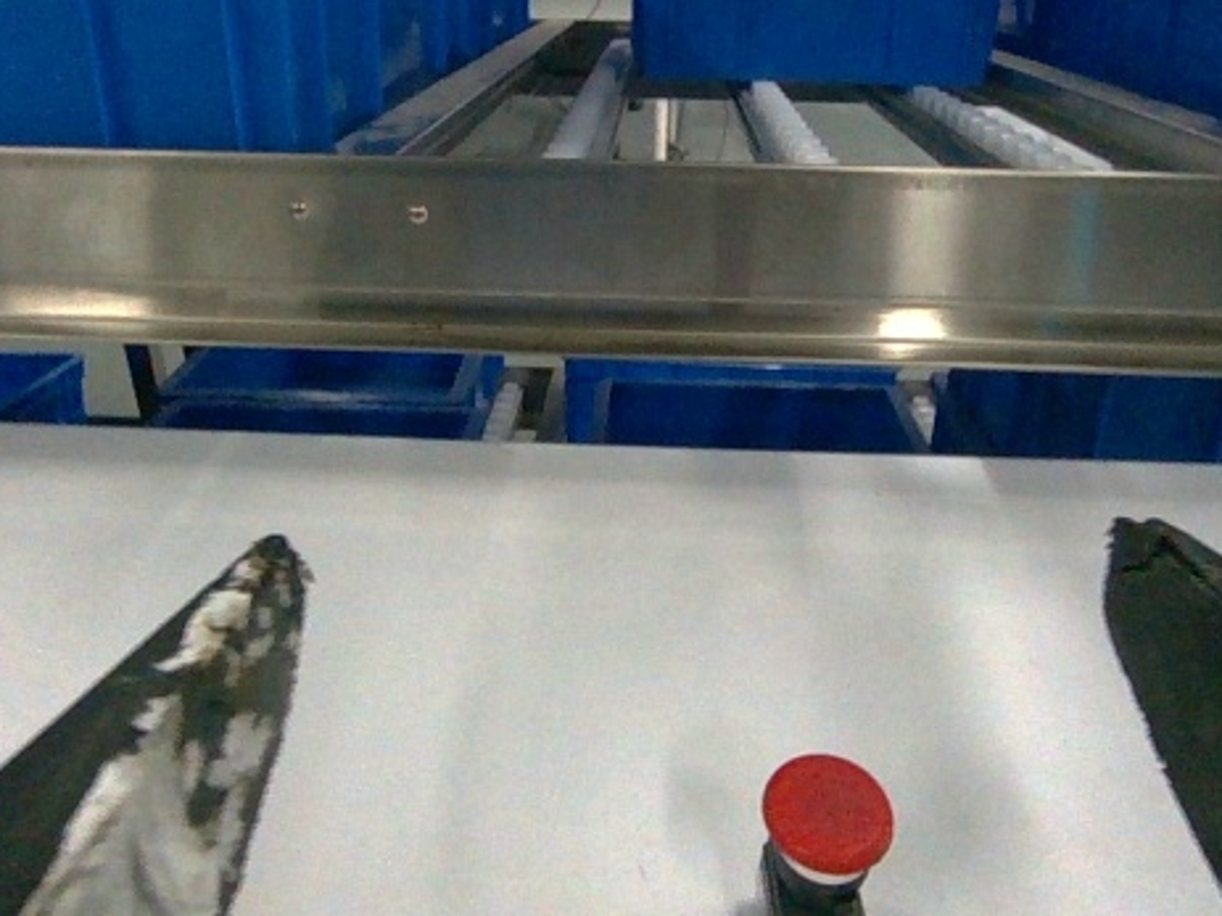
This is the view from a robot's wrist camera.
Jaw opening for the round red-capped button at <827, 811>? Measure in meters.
Roughly 0.038 m.
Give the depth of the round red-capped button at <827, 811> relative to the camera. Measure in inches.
Roughly 12.3 in.
